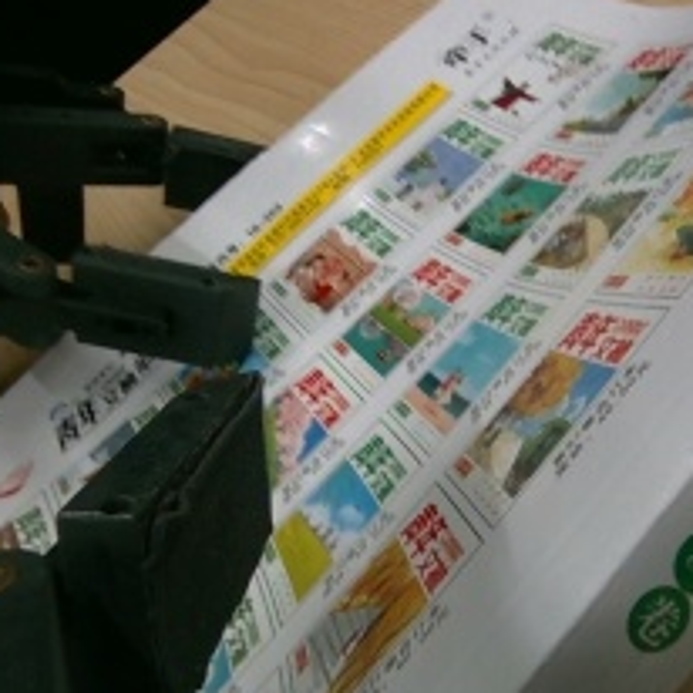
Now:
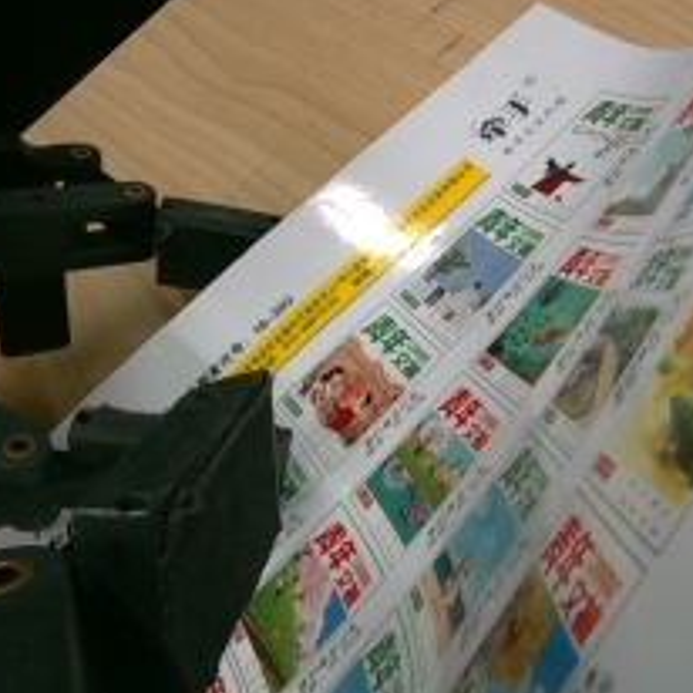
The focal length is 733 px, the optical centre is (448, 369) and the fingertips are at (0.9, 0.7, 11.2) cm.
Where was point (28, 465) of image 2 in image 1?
[36, 279]
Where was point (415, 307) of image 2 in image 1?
[387, 202]
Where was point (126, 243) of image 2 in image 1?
[139, 167]
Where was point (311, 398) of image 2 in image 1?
[295, 281]
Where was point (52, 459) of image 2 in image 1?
[57, 282]
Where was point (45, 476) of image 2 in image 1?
[50, 291]
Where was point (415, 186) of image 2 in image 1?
[388, 107]
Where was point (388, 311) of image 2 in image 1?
[363, 206]
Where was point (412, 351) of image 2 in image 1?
[384, 235]
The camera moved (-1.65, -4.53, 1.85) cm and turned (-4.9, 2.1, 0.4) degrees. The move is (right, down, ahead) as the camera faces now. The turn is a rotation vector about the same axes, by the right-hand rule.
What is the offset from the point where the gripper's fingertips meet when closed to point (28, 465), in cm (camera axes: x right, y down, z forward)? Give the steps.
Match in image 1: (36, 279)
Lens distortion: small
Corrected for the turn = (36, 279) rotated by (4.9, -2.1, -0.4) degrees = (-7, 215)
Disparity in y = 215 - 465 = -250 px
Pixels from centre = 215 - 369 = -154 px
Depth = (focal length * move down - pixels from centre * move ahead) / disparity = (733 * (-4.53) - (-154) * 1.85) / (-250) = (-3320.49 - (-284.9)) / (-250) = -3035.59 / (-250) = 12.1 cm
Right of the camera = (x - centre x) * depth / focal length = (28 - 448) * 12.1 / 733 = -6.9 cm
Down from the camera = (y - centre y) * depth / focal length = (465 - 369) * 12.1 / 733 = 1.6 cm
From the fingertips = (right, down, depth) - fingertips = (-6.9, 1.6, 12.1) - (0.9, 0.7, 11.2) = (-7.8, 0.9, 0.9) cm
Would the fingertips close on that exact spot? no
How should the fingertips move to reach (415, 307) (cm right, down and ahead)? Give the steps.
Match in image 1: (387, 202)
Lens distortion: small
Corrected for the turn = (387, 202) rotated by (4.9, -2.1, -0.4) degrees = (357, 134)
Disparity in y = 134 - 307 = -173 px
Pixels from centre = 134 - 369 = -235 px
Depth = (focal length * move down - pixels from centre * move ahead) / disparity = (733 * (-4.53) - (-235) * 1.85) / (-173) = (-3320.49 - (-434.75)) / (-173) = -2885.74 / (-173) = 16.7 cm
Right of the camera = (x - centre x) * depth / focal length = (415 - 448) * 16.7 / 733 = -0.8 cm
Down from the camera = (y - centre y) * depth / focal length = (307 - 369) * 16.7 / 733 = -1.4 cm
From the fingertips = (right, down, depth) - fingertips = (-0.8, -1.4, 16.7) - (0.9, 0.7, 11.2) = (-1.7, -2.1, 5.5) cm
Would the fingertips close on that exact spot? no
